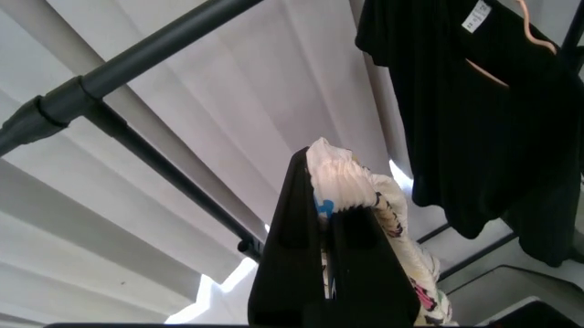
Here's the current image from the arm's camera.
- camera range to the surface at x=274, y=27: 23.8 in.
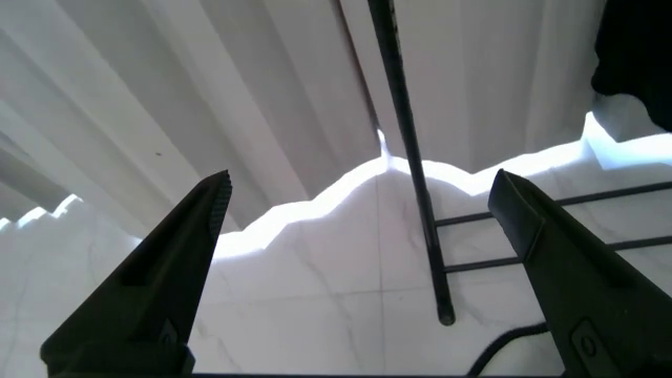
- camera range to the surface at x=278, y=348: 35.7 in.
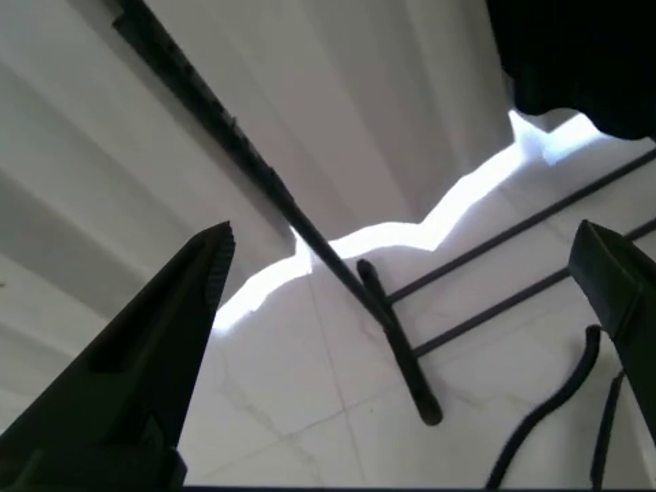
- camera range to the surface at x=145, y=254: 37.3 in.
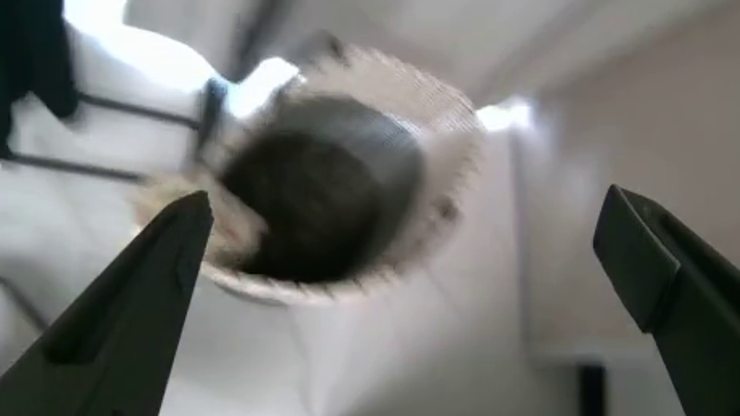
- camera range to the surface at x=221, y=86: 43.6 in.
